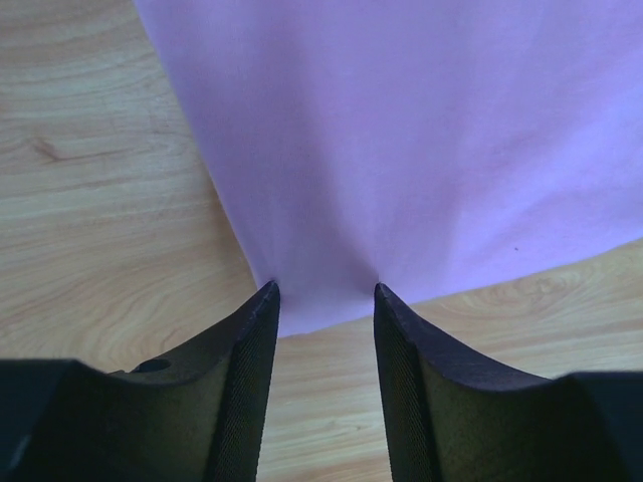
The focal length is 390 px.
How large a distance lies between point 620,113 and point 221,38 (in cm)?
14.4

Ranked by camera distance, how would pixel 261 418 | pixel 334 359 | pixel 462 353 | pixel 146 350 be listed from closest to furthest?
pixel 462 353
pixel 261 418
pixel 146 350
pixel 334 359

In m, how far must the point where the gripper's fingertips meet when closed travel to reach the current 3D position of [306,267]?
0.019

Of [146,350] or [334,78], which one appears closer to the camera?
[334,78]

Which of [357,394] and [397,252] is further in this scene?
[357,394]

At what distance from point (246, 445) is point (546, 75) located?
149 millimetres

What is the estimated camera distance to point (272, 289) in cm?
14.3

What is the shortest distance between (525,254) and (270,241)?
0.373 feet

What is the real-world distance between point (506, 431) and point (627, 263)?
199 millimetres

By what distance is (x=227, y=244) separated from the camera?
0.506 feet

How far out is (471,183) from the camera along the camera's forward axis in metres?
0.151

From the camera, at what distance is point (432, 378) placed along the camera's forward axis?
69 millimetres

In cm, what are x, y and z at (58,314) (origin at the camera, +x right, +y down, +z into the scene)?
(-10.9, 2.9, 15.7)

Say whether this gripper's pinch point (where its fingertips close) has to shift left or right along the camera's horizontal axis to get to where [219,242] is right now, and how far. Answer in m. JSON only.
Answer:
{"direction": "left", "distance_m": 0.041}

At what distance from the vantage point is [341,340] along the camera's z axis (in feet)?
0.623

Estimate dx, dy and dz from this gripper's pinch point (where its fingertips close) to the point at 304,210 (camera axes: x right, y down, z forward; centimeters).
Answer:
(-0.8, -3.3, 0.0)

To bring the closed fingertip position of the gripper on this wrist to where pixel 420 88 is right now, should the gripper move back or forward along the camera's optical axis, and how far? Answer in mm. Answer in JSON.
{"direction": "back", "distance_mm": 18}

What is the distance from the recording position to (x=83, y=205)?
5.39 inches

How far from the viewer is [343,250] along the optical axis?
0.527ft

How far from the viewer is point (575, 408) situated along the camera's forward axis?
0.034 m

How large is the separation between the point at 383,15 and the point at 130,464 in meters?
0.126

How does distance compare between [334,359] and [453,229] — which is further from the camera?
[334,359]

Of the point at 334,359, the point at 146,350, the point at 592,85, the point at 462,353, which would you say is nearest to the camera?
the point at 462,353

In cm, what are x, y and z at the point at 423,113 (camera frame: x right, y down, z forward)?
(3.3, -4.5, 13.6)

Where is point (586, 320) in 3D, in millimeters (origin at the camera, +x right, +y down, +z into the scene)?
(142, 42, 214)

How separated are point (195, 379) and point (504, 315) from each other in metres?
0.179

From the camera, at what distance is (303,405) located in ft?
0.686
